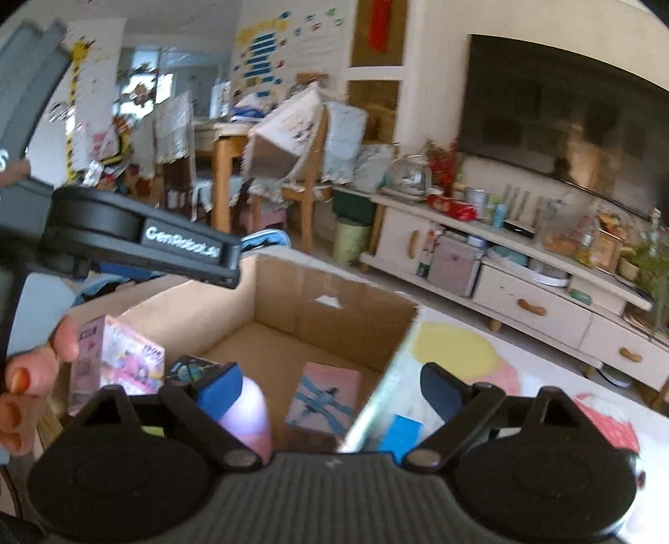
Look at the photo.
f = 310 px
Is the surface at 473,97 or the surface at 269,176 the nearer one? the surface at 473,97
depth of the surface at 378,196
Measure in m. about 1.42 meters
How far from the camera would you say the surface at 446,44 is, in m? about 1.14 meters
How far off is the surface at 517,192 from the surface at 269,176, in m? about 1.28 meters
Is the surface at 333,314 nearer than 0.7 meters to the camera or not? yes
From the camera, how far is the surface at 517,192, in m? about 1.22 meters
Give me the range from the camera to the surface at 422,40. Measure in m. about 1.21 meters
